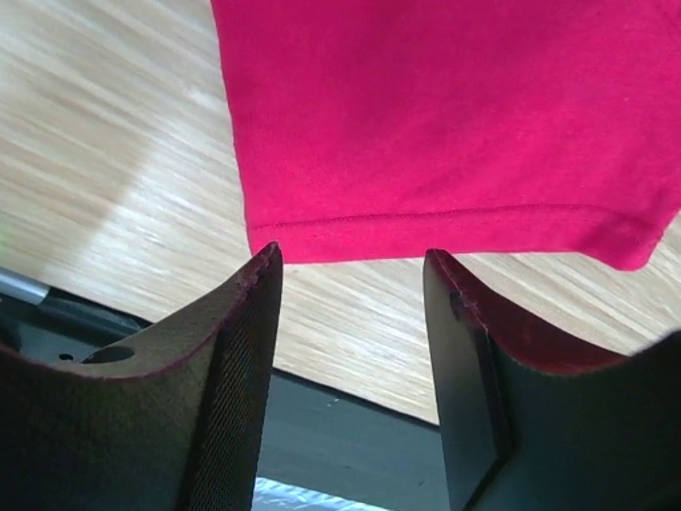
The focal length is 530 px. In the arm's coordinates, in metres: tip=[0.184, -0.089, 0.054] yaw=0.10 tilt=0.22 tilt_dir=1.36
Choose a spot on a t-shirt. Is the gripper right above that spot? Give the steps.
T-shirt: at (475, 62)
Spot straight below the gripper: (347, 169)
Offset right in the picture ≈ 0.039 m
Offset up in the picture ≈ 0.040 m
Picture right, in the arm's axes = (cos(yaw), sin(yaw)) = (cos(0.10), sin(0.10)) = (0.995, 0.100)
Picture up, in the arm's axes = (-sin(yaw), cos(yaw)) = (-0.100, 0.995)
Move = offset right * picture right + offset up * picture up = 0.039 * (0.995, 0.100) + 0.040 * (-0.100, 0.995) = (0.035, 0.044) m
Target = tip + move = (0.184, -0.089) + (0.035, 0.044) = (0.219, -0.045) m
Distance to move = sqrt(0.035^2 + 0.044^2) = 0.056 m
Lined up (within 0.02 m)? 0.056 >= 0.02, so no
